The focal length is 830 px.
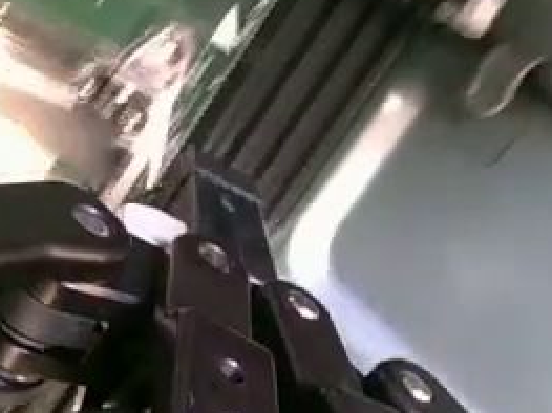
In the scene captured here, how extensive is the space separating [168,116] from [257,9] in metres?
0.026

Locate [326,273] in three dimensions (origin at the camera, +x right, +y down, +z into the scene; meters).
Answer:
(0.012, 0.016, 0.203)

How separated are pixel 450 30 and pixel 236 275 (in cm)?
10.3

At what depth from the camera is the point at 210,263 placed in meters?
0.118

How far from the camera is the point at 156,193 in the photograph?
0.156 m

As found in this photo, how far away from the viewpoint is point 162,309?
0.101m

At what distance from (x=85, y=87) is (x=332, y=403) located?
74 millimetres

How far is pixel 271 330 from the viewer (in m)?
0.114

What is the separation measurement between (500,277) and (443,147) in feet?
0.111

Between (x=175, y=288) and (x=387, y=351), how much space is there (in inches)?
3.64

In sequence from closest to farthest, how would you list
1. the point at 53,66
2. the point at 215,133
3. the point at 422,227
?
the point at 53,66 → the point at 215,133 → the point at 422,227

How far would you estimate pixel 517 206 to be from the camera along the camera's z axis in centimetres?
18.3

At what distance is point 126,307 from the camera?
0.353ft

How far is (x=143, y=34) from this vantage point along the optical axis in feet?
0.481

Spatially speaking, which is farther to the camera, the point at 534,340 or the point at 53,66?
the point at 534,340

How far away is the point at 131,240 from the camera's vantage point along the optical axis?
119 millimetres

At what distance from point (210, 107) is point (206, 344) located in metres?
0.081

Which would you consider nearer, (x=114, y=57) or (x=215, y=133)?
(x=114, y=57)

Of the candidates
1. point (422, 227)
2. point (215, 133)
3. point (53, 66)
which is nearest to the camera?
point (53, 66)

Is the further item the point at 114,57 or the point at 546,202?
the point at 546,202

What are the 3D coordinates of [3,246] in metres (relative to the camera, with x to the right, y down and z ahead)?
(-0.031, 0.005, 0.092)

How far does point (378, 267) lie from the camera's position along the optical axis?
0.198 m

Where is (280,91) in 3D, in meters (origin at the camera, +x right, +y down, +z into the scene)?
(0.000, -0.024, 0.174)
